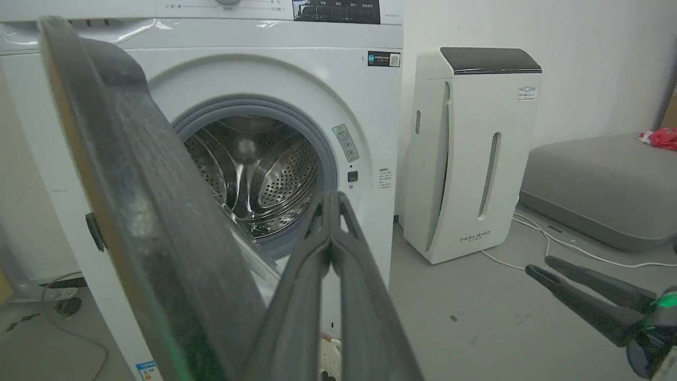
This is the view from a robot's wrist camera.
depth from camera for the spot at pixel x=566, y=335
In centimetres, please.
68.5 cm
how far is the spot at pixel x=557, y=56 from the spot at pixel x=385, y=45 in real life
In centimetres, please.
115.0 cm
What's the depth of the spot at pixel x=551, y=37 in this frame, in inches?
41.4 in
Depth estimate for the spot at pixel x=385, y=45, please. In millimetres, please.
459 mm
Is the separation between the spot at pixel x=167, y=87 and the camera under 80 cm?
Yes
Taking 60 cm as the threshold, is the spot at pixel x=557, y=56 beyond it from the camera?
Yes
